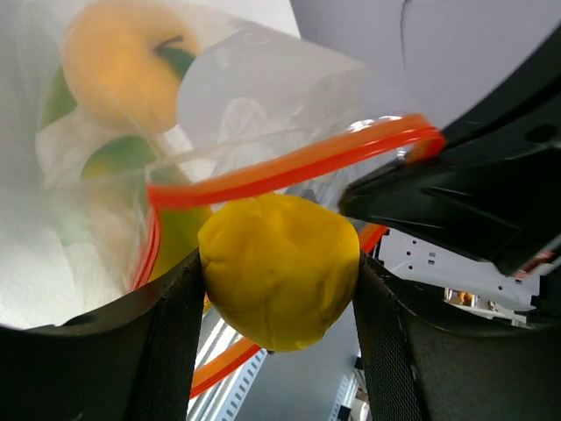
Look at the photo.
### Is the spot at pixel column 319, row 230 farther from the camera than the spot at pixel column 117, row 388, or is it the other way around?
the spot at pixel column 319, row 230

### Please verify whether the lens is less than 0.2 metres from the spot at pixel column 507, row 58. Write 1 for yes and 0 for no.
0

### Please compute the straight-line distance between the spot at pixel column 500, row 245 and the spot at pixel column 507, row 58.
0.50 metres

